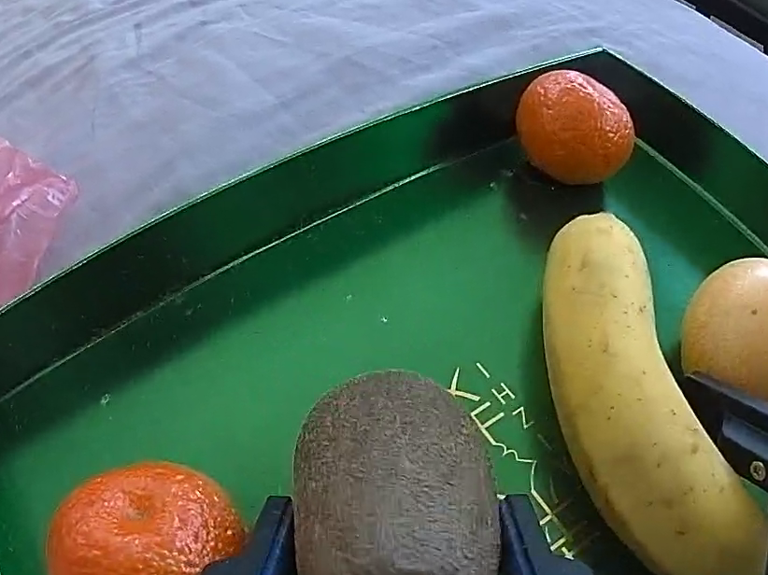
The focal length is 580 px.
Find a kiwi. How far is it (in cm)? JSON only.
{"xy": [396, 503], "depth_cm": 9.2}
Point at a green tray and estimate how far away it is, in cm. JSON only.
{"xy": [396, 242], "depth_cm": 19.2}
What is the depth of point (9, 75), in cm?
28.7
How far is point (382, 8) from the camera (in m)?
0.294
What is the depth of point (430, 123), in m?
0.195
